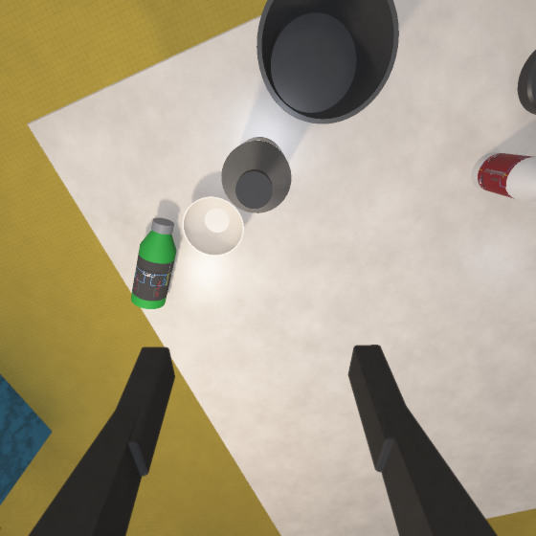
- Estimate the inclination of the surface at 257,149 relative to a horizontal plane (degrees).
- approx. 63°
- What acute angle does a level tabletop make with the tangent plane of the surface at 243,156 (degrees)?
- approx. 63°
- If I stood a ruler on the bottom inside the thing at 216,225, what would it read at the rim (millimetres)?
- approx. 37 mm
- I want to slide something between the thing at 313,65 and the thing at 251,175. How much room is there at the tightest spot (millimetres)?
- approx. 34 mm
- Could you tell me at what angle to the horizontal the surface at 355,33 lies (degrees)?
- approx. 81°
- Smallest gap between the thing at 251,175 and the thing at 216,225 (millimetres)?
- approx. 27 mm
